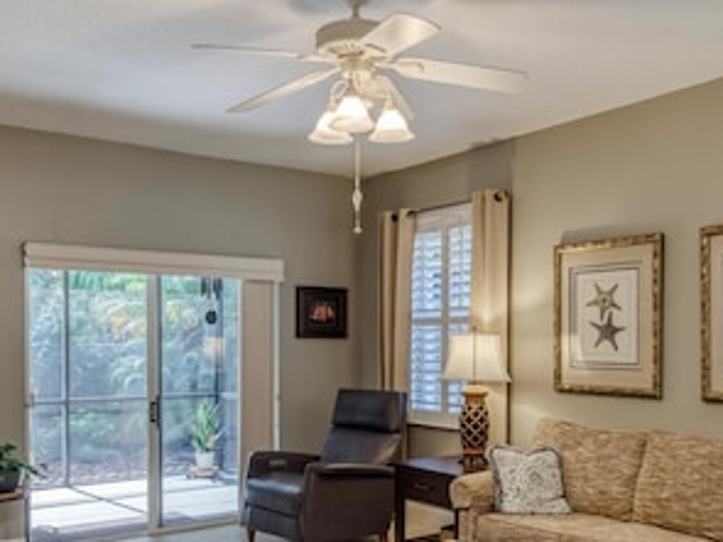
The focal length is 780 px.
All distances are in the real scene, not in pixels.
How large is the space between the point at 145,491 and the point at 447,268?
273 centimetres

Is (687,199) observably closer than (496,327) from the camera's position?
Yes

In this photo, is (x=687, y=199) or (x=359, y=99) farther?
(x=687, y=199)

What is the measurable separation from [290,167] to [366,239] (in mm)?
865

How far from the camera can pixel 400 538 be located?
16.4 feet

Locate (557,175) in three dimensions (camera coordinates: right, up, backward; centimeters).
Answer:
(124, 59, -504)

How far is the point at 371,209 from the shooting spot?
6.66m

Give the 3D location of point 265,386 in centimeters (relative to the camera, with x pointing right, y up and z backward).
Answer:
(-75, -92, -610)

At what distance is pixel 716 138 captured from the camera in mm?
4150

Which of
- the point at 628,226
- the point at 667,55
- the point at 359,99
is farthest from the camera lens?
the point at 628,226

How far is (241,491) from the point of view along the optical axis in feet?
19.5

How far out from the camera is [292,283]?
20.8 feet

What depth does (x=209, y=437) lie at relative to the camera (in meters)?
5.87

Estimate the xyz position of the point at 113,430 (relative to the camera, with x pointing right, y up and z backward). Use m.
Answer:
(-1.74, -1.14, -5.48)

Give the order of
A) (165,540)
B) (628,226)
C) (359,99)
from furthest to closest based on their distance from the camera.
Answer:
(165,540) → (628,226) → (359,99)

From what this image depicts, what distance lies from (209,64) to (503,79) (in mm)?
1588

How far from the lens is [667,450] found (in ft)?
13.0

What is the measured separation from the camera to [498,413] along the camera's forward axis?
5.23 metres

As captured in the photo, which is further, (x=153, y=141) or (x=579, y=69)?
(x=153, y=141)

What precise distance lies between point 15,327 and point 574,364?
3.57m

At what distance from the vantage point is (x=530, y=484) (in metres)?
4.16

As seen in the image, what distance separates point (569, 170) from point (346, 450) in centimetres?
246

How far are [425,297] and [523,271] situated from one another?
3.24 ft
